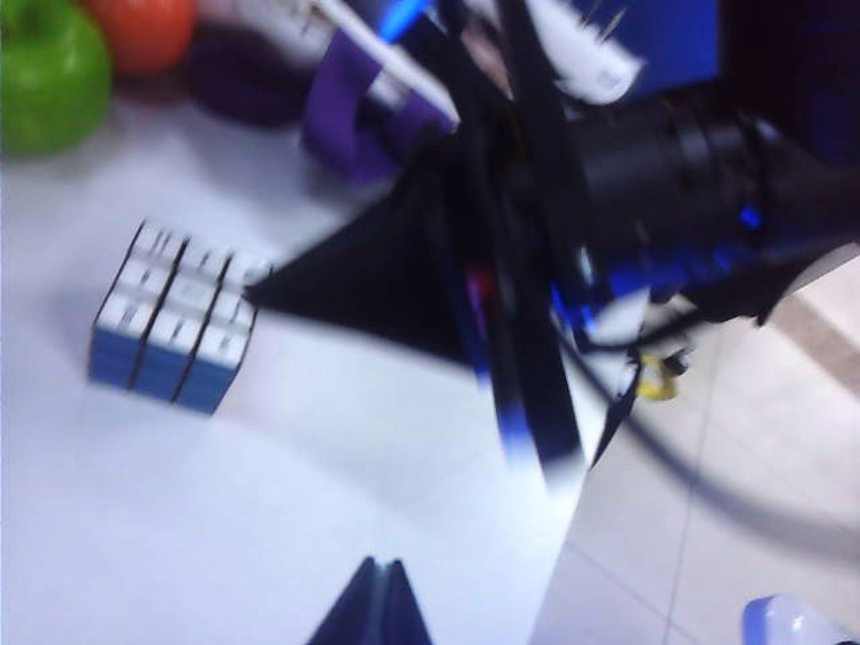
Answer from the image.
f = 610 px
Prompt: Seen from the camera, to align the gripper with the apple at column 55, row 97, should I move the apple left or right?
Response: right

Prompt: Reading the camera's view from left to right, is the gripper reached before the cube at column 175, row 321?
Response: no

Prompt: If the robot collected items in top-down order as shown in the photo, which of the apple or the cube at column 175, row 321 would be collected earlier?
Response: the apple

